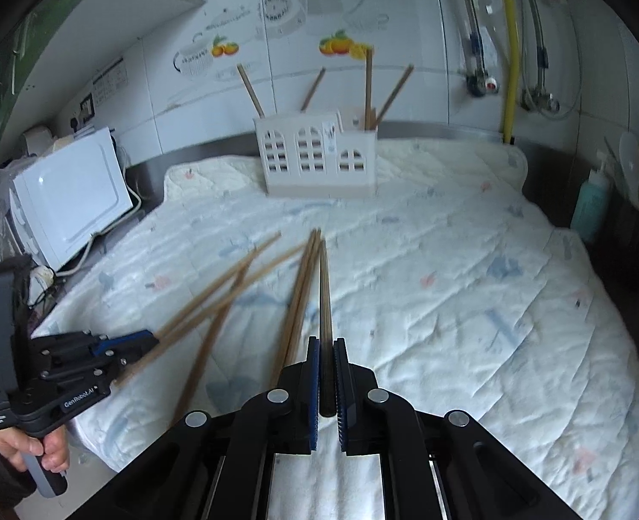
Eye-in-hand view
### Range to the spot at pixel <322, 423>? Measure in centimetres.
13.5 cm

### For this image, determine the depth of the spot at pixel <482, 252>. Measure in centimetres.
25.5 cm

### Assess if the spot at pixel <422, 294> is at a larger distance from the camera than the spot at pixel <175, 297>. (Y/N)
N

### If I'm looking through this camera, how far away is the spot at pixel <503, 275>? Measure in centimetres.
21.9 cm

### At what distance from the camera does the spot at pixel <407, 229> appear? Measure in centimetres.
31.3 cm

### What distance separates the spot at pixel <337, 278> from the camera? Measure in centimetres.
24.8 cm

